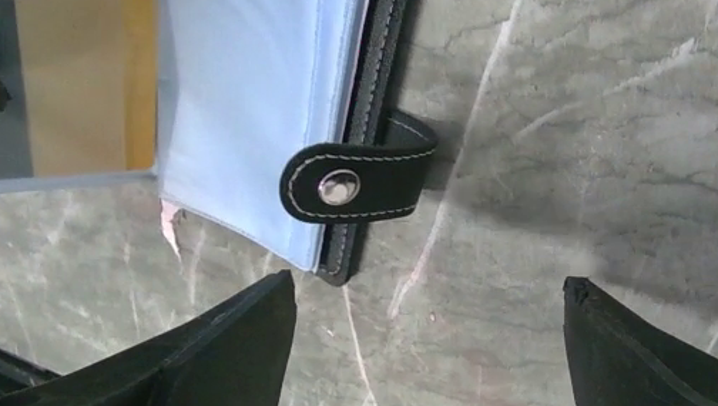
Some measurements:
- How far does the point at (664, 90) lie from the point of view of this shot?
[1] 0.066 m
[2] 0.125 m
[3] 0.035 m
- [2]
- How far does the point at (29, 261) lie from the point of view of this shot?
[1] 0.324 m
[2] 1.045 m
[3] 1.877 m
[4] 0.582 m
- [1]
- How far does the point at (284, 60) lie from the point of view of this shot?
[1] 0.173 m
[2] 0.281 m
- [1]
